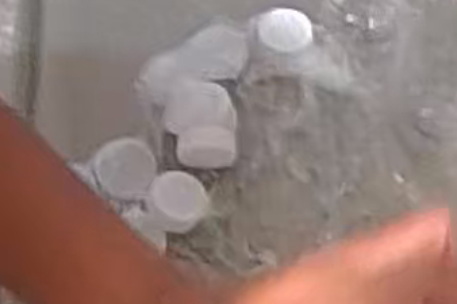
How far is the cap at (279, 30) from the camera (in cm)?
59.5
